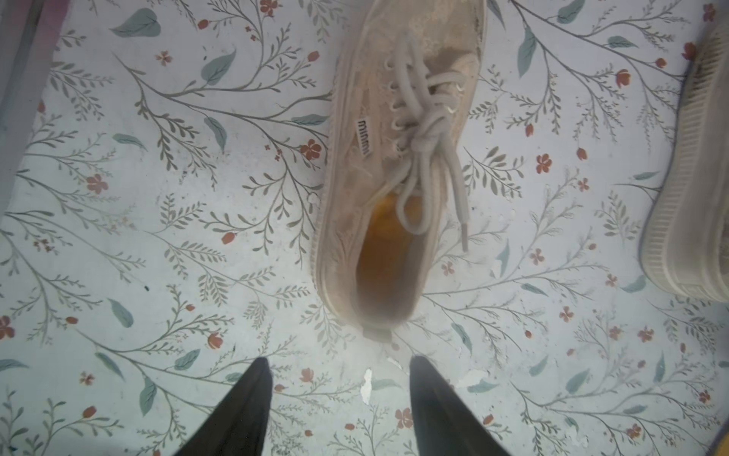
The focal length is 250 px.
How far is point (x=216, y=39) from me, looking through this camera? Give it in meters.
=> 0.192 meters.
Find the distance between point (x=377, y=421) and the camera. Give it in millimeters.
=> 223 millimeters.
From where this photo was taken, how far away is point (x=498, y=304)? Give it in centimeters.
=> 22.5 centimeters.
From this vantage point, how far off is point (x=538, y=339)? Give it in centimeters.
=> 23.0 centimeters.
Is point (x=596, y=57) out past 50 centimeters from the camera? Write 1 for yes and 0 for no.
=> 0
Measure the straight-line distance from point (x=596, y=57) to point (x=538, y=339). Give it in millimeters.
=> 233 millimeters.
